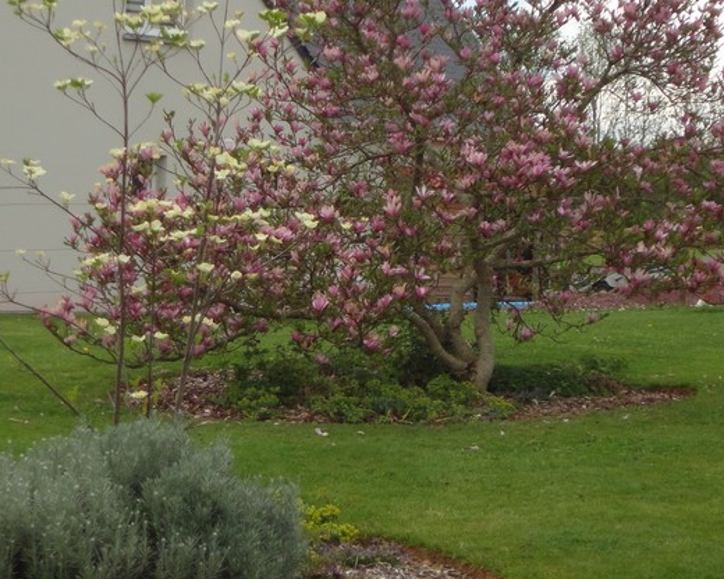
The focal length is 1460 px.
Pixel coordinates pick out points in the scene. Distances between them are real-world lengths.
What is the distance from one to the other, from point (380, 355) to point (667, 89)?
3527mm

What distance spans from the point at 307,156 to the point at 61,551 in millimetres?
7062

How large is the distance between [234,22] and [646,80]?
7.90 meters

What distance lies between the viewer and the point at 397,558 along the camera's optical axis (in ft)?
24.4

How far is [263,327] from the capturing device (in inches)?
472

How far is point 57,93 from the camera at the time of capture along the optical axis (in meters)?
23.5

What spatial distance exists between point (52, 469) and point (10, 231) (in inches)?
714

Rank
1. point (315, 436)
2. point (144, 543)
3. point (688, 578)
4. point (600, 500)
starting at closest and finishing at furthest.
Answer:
1. point (144, 543)
2. point (688, 578)
3. point (600, 500)
4. point (315, 436)

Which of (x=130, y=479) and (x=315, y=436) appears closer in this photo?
(x=130, y=479)

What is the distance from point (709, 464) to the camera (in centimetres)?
1006

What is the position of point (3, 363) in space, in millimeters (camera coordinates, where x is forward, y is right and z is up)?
(14589, -3554, -739)

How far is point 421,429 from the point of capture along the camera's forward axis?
1145 centimetres

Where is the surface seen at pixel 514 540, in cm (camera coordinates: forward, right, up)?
(775, 81, -133)

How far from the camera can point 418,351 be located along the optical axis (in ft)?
43.5

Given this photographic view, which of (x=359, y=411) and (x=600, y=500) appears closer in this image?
(x=600, y=500)

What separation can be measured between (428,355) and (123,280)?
679 cm

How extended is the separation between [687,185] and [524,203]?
1.45m

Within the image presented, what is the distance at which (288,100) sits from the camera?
493 inches

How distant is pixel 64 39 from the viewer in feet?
23.4

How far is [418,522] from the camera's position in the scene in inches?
323

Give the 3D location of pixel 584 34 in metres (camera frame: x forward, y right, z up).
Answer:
(27.92, 4.25, 4.89)

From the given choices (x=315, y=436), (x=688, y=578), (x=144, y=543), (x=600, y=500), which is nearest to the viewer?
(x=144, y=543)

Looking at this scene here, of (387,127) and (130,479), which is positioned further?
(387,127)
